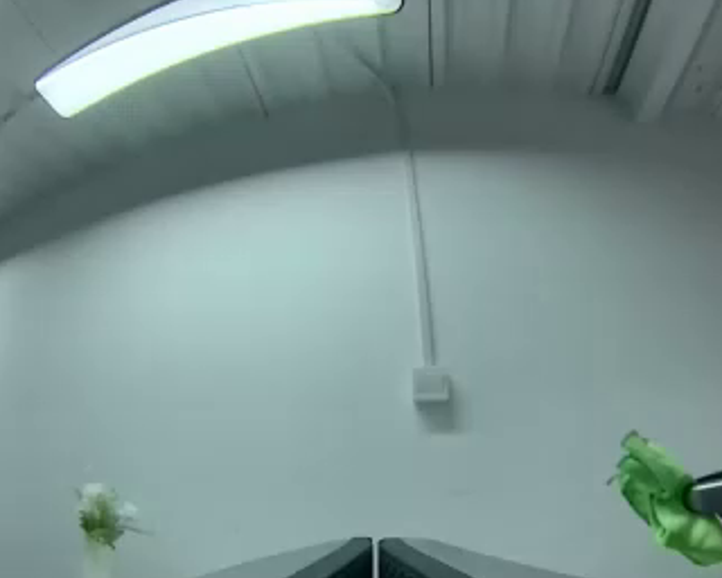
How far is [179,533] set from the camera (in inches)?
28.66

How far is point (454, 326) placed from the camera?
89.8 cm

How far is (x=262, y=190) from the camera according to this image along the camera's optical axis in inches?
50.05

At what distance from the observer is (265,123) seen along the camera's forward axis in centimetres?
149.0

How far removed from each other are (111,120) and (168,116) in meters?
0.30

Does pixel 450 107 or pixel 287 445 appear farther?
pixel 450 107

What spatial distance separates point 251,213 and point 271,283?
32.5 centimetres

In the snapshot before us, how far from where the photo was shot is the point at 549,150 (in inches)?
46.02

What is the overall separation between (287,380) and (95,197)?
1.52m

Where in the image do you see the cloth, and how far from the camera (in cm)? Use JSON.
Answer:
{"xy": [666, 497], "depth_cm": 20.5}

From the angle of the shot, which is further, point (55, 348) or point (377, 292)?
point (55, 348)

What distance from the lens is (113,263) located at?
4.165 ft

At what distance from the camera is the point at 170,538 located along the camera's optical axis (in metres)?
0.72

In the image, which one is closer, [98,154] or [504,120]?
[504,120]

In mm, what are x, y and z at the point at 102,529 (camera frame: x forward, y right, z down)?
(554, -623, 525)

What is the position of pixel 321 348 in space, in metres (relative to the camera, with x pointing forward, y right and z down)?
(0.929, -0.110, 0.163)

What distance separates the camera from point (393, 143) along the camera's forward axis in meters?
1.28

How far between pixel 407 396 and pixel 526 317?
0.39 m
